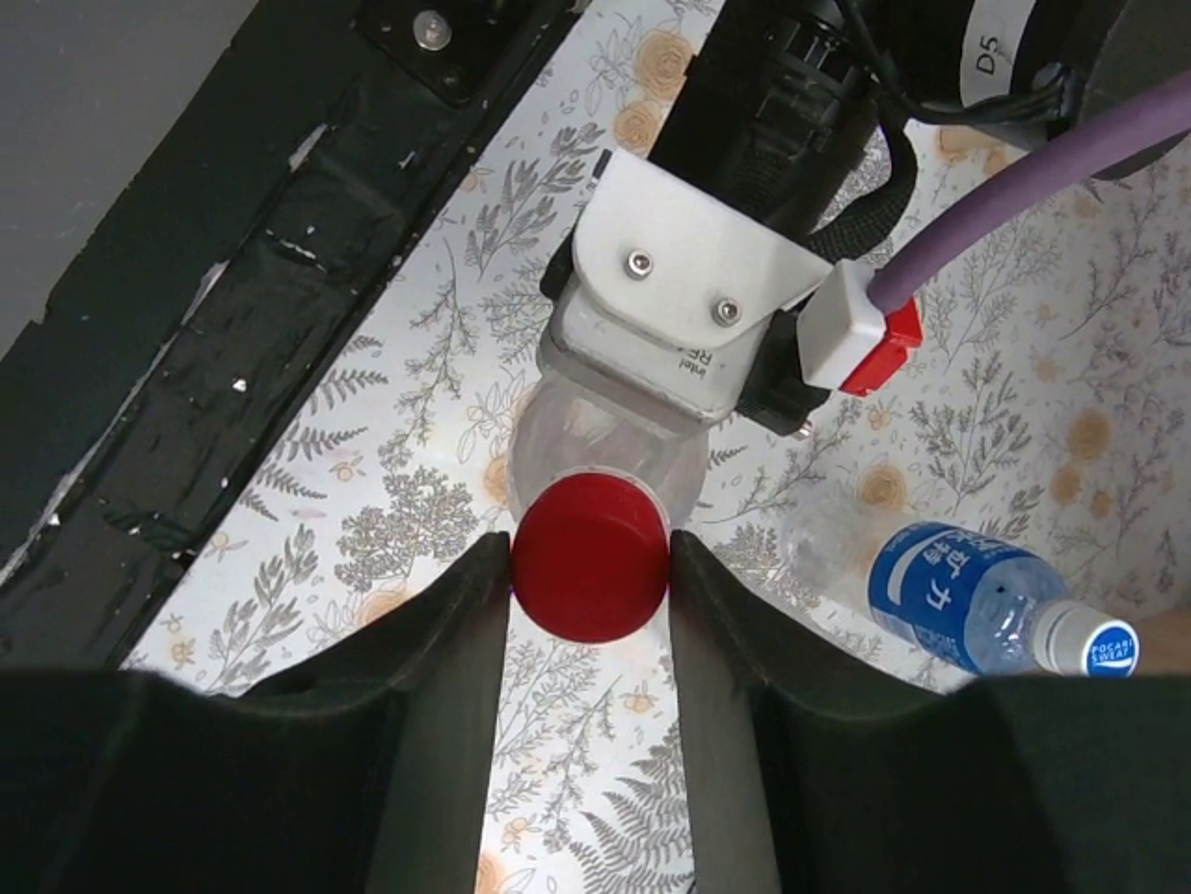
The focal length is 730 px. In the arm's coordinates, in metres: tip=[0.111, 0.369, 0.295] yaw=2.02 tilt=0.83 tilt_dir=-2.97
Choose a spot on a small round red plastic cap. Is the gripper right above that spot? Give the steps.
Small round red plastic cap: at (588, 544)
Spot straight below the gripper: (589, 549)
Offset right in the picture ≈ -0.003 m
Offset up in the picture ≈ 0.003 m
Picture right, in the arm's axes = (cos(yaw), sin(yaw)) = (cos(2.02), sin(2.02)) = (-0.434, 0.901)
Picture up, in the arm's axes = (-sin(yaw), cos(yaw)) = (-0.901, -0.434)
Move = offset right × picture right + offset up × picture up = -0.003 × (-0.434, 0.901) + 0.003 × (-0.901, -0.434) = (-0.001, -0.004) m
Goal = tip + move = (0.111, 0.369) + (-0.001, -0.004) = (0.110, 0.365) m
Length of the move = √((-0.001)² + (-0.004)²) = 0.004 m
Lined up (within 0.02 m)? 0.004 < 0.02, so yes
